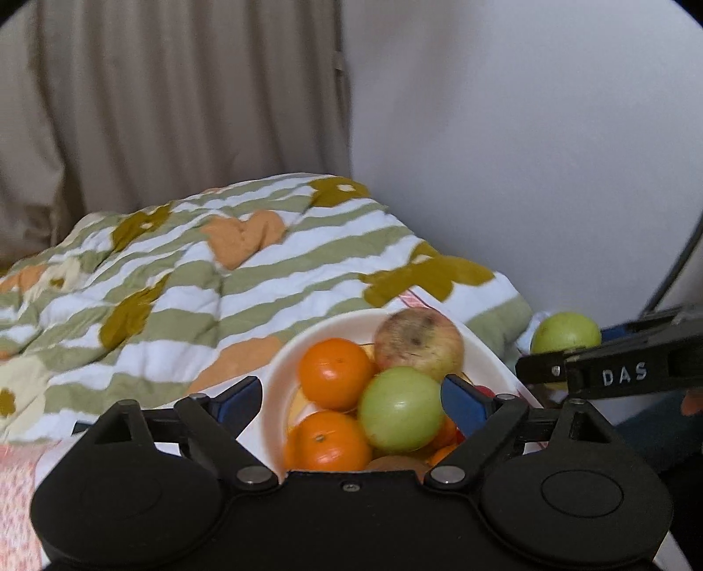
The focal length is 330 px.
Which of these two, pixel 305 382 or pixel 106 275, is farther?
pixel 106 275

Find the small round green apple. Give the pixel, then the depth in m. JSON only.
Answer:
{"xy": [401, 410], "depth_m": 0.180}

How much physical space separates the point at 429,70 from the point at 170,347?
2.897ft

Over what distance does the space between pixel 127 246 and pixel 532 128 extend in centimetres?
108.2

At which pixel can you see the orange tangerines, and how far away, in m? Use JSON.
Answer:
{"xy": [335, 373], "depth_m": 0.228}

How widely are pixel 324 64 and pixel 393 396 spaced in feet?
4.127

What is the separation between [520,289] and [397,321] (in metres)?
0.620

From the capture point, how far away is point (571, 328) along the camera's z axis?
0.164m

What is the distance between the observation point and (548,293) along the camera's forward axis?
65.5 cm

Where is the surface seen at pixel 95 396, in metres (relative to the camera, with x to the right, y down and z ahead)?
(-0.455, 0.159, 0.435)

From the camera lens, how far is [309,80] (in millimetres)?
1047

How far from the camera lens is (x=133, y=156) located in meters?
0.926

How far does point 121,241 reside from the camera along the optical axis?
79.9 centimetres

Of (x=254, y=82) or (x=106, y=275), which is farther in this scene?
(x=254, y=82)

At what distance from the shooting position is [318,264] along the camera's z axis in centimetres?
70.8

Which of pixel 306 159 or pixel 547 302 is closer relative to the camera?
pixel 547 302

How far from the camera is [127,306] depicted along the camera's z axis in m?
0.576

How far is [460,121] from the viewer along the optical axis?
2.253 ft

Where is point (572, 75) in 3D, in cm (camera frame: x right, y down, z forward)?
(40.9, -42.7, 38.6)

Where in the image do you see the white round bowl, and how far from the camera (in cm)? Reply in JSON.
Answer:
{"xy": [281, 377], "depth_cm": 24.8}
